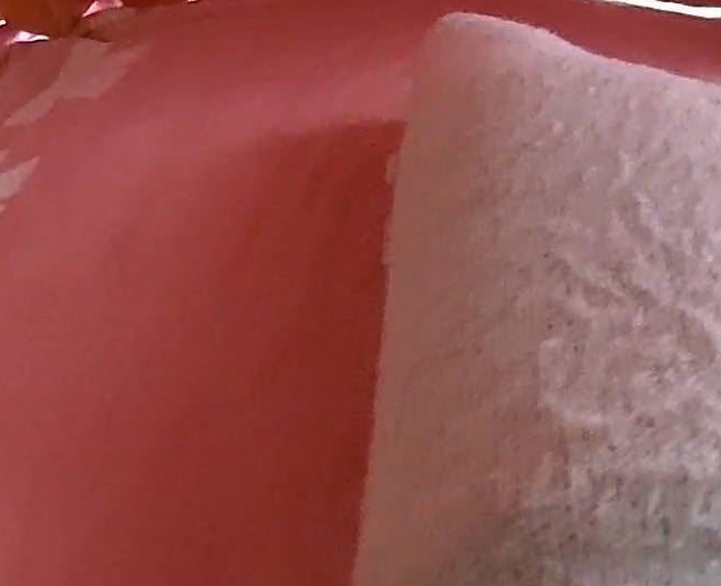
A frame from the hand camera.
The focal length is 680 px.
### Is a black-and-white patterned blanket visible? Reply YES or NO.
NO

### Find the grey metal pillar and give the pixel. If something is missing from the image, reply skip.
skip

### Find the white fleecy garment. Give the pixel, then the depth in m. If something is missing from the image, reply skip.
<720, 384>, 0.11 metres

### Estimate depth: point <702, 185>. Use m. Round it.
0.14 metres

### point <409, 450> or point <256, 372> nearer to camera
point <409, 450>

